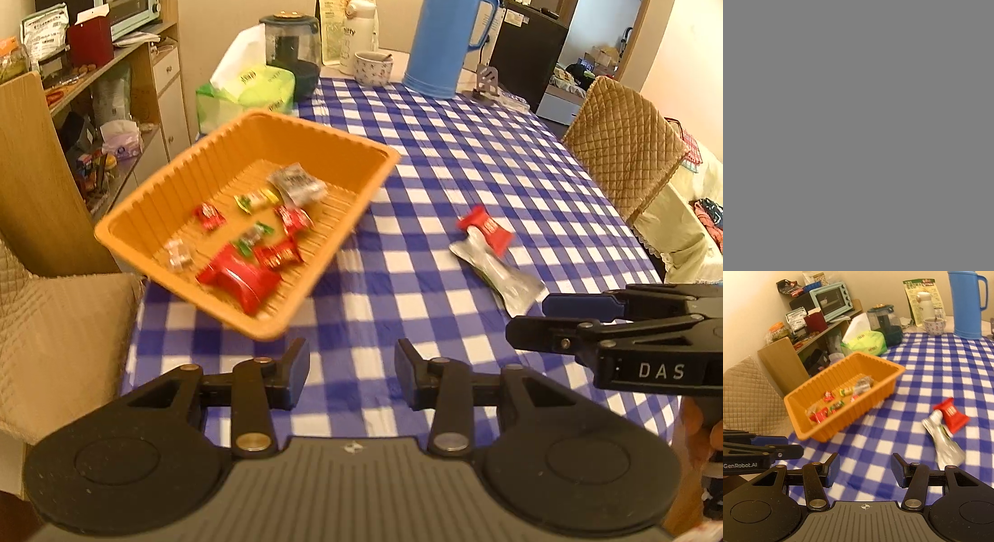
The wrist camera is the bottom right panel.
What's the z-distance of the green tissue pack seen at (866, 342) from the camera (centimetres)? Return JSON. Answer: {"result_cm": 53}
So how far away from us is the blue thermos jug seen at (967, 303) in this picture (centimetres)? Return JSON. Answer: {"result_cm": 42}
The red packet seen at (951, 414) is less than 12 centimetres from camera, true? Return JSON. Answer: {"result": false}
Let me know the depth of the silver pouch seen at (944, 443). In centimetres, please. Return JSON. Answer: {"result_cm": 24}
Say the depth of the patterned cup seen at (934, 326). In centimetres, please. Return JSON. Answer: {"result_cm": 54}
please estimate depth for point (921, 369)
In centimetres, please. Return JSON. Answer: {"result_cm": 44}
